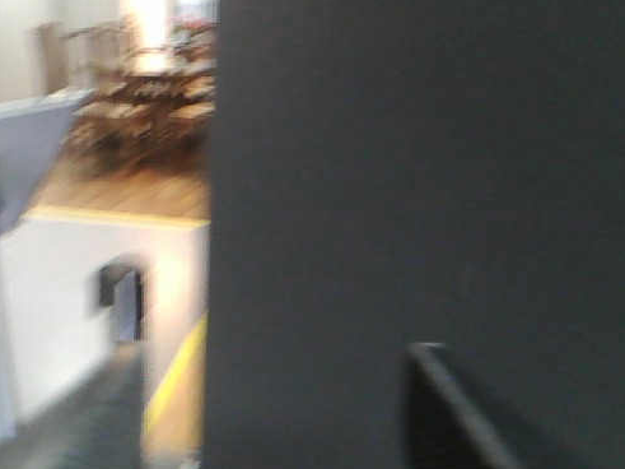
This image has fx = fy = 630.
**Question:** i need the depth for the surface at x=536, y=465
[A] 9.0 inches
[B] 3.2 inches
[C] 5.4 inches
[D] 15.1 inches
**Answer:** B

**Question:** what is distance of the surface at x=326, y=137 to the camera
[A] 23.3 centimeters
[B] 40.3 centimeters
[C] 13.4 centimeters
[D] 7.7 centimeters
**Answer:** B

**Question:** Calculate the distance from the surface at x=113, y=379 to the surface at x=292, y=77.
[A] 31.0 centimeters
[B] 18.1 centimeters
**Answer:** A

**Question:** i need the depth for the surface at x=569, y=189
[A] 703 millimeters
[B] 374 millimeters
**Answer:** B

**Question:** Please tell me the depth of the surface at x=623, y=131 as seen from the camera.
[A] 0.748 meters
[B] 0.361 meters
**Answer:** B

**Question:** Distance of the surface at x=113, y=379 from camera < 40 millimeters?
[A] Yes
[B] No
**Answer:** B

